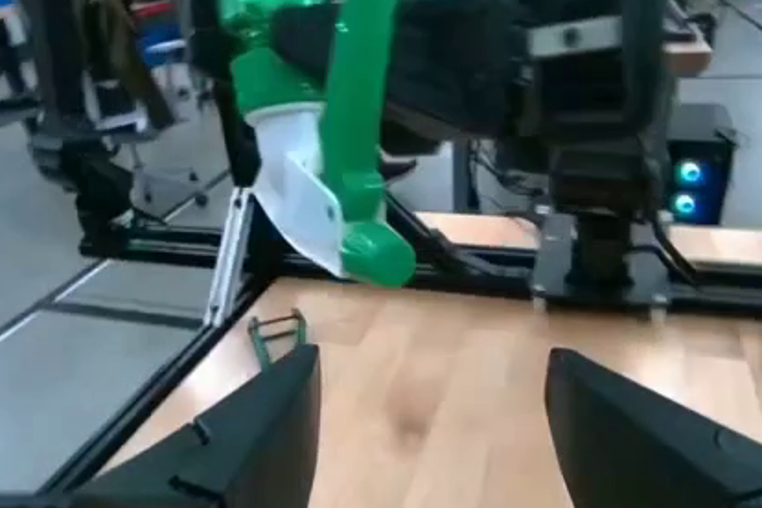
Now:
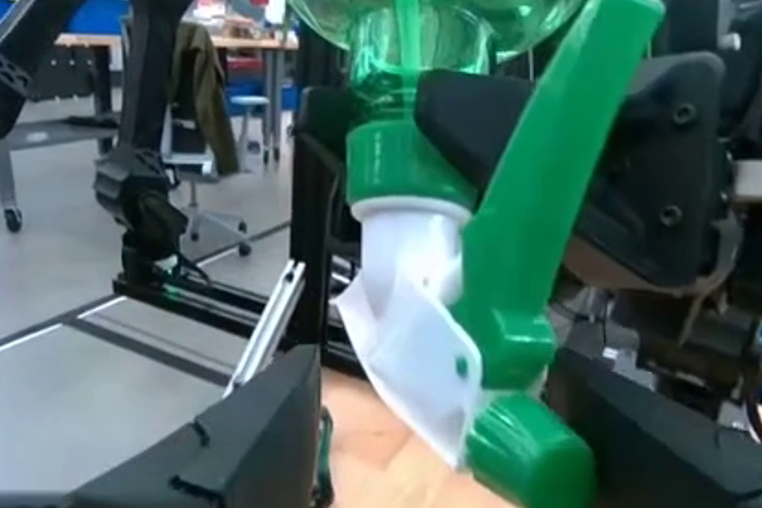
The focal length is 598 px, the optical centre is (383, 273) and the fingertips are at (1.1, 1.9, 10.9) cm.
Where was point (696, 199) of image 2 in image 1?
[492, 66]
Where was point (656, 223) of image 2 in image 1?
[468, 89]
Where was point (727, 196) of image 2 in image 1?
[522, 58]
